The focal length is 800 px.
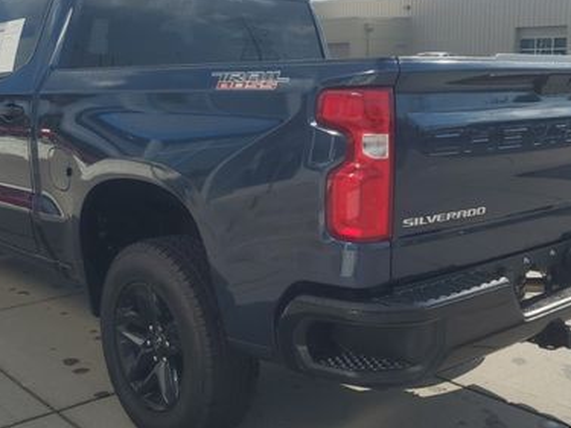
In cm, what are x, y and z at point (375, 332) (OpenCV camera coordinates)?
(27, 36, 244)

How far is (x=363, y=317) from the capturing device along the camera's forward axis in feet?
7.88

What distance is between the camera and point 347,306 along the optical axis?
2428 millimetres

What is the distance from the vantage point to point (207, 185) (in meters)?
2.81

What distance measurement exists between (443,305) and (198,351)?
952 mm

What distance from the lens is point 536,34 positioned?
133ft

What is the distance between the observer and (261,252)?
8.73ft

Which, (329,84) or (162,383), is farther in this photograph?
(162,383)

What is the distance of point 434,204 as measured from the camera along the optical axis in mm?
2572

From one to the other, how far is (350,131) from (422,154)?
0.26 metres

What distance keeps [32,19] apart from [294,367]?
8.22 ft

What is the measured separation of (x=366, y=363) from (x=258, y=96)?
94 centimetres

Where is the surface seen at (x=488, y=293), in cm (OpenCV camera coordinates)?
(66, 26, 261)

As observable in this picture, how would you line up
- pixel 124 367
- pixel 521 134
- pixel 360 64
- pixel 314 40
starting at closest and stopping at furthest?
1. pixel 360 64
2. pixel 521 134
3. pixel 124 367
4. pixel 314 40

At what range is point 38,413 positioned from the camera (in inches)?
142

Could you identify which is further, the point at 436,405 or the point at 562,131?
the point at 436,405

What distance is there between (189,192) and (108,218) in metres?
0.94

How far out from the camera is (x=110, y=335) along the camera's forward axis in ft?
11.3

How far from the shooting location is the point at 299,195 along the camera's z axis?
2.52 metres

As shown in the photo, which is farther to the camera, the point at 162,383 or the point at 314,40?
the point at 314,40

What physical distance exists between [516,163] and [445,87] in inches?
19.4

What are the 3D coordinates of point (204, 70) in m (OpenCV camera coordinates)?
(-0.30, -0.53, 2.93)

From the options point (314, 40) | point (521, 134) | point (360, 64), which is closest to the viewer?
point (360, 64)
